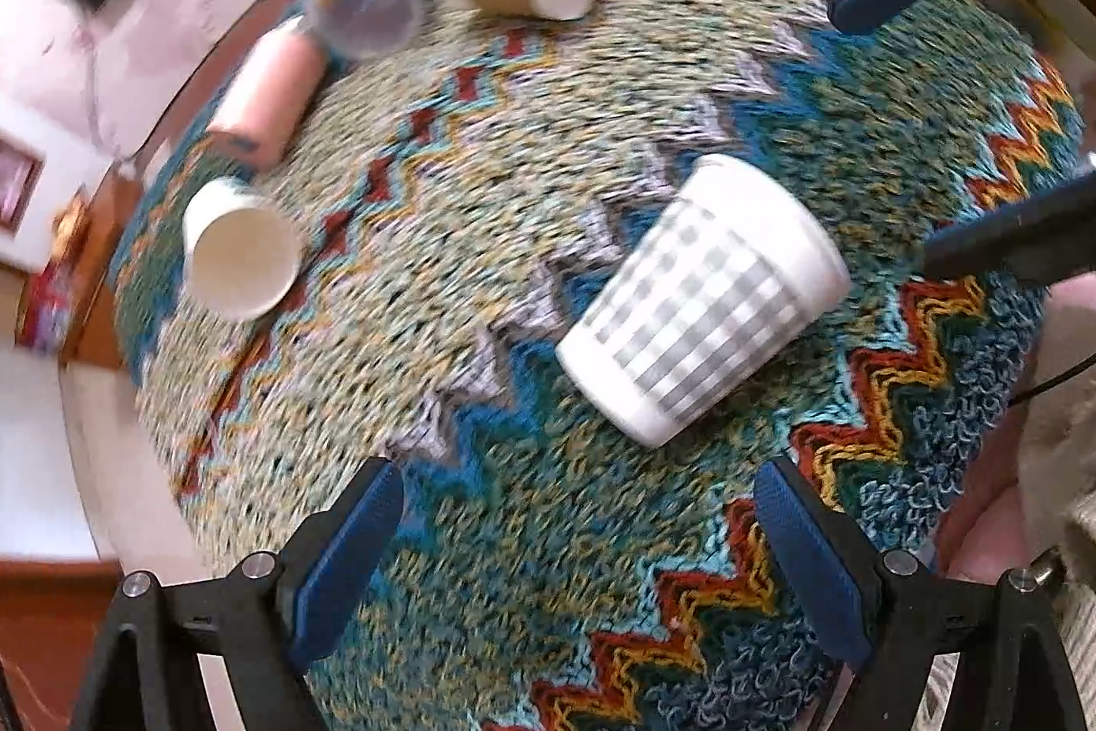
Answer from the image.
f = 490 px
Left or right: which way does the white paper cup at pixel 237,258 travel to reach the grey-and-white checked paper cup at pixel 699,301 in this shot?
right
Looking at the grey-and-white checked paper cup at pixel 699,301, would the white paper cup at pixel 237,258 have to come closer to the camera or go farther from it to end up there?
closer
Against the shaggy zigzag cover at pixel 494,294 as a reference, what is the depth of the grey-and-white checked paper cup at pixel 699,301 relative to the camera? Answer farther or closer.
closer
Does the pink cup at pixel 269,92 have to shift right or left so it's in the horizontal middle of the photo?
right
Is the grey-and-white checked paper cup at pixel 699,301 wider than a width of 100mm? Yes or no?
No.
